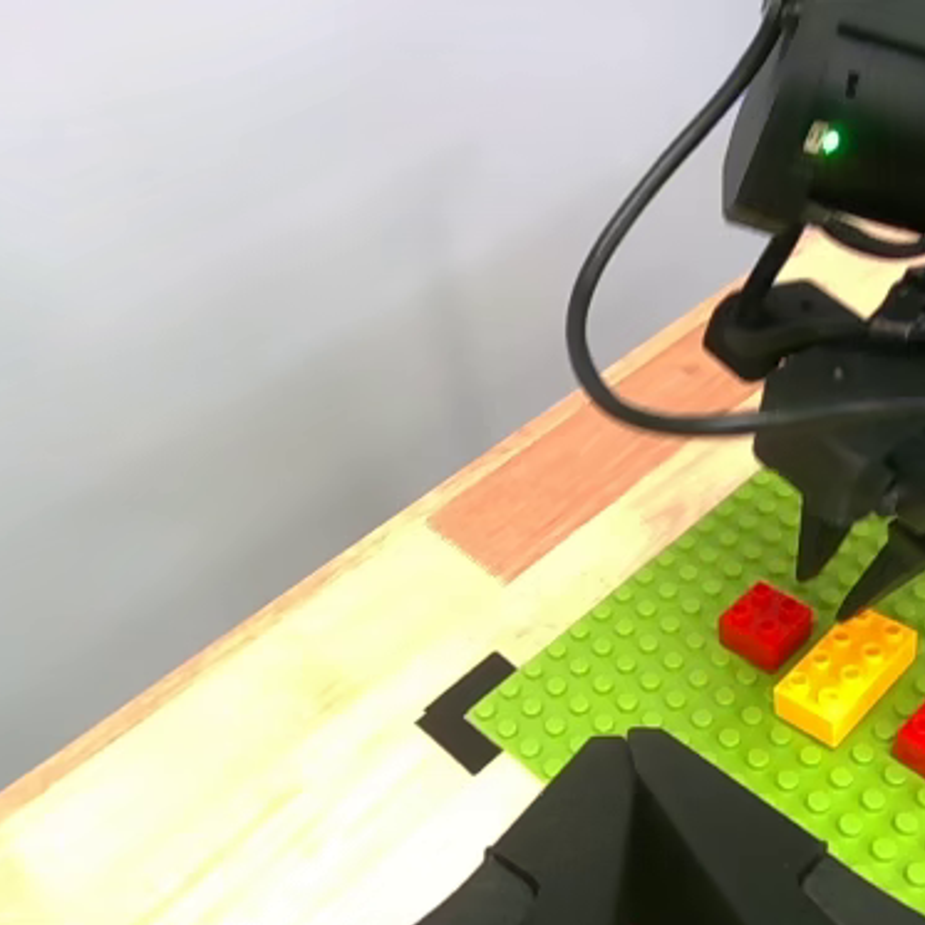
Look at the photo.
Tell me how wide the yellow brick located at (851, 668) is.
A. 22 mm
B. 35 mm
B
